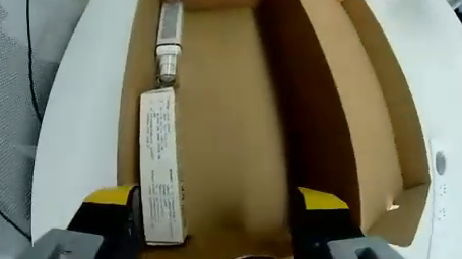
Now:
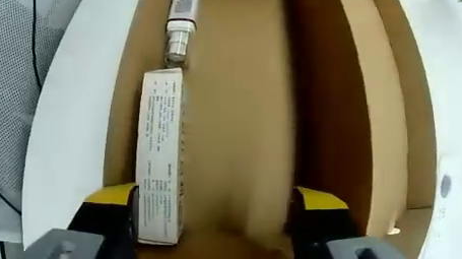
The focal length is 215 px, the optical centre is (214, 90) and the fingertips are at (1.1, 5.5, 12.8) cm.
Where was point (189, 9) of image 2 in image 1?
[174, 34]
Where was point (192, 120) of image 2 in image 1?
[186, 131]
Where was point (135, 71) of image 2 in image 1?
[135, 92]
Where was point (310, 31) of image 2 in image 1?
[282, 43]
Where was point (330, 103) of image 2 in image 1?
[309, 103]
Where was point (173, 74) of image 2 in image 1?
[165, 93]
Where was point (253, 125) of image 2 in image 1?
[242, 131]
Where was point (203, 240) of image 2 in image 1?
[208, 236]
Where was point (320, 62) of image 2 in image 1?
[295, 69]
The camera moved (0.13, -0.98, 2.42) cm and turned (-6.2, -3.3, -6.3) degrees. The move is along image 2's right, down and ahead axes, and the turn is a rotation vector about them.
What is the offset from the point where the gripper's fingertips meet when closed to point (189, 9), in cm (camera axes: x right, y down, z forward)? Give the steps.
Same point in image 1: (174, 34)
Lens distortion: small
With the camera's turn undone = (174, 34) rotated by (6.2, 3.3, 6.3) degrees = (193, 5)
Shift in x = 193 − 189 = 4 px, too small to triangulate
Depth ≈ 20.4 cm
Right of the camera ≈ -2.6 cm
Down from the camera ≈ -8.1 cm
Offset = (right, down, depth) − fingertips = (-2.6, -8.1, 20.4) − (1.1, 5.5, 12.8) = (-3.7, -13.6, 7.6) cm
Is that point where the fingertips would close? no
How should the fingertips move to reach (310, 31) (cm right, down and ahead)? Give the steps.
Same point in image 1: (282, 43)
Lens distortion: too large to triangulate
Depth ≈ 19.3 cm
Right of the camera ≈ 9.5 cm
Down from the camera ≈ -5.8 cm
Offset = (right, down, depth) − fingertips = (9.5, -5.8, 19.3) − (1.1, 5.5, 12.8) = (8.4, -11.3, 6.5) cm
Is that point where the fingertips would close? no
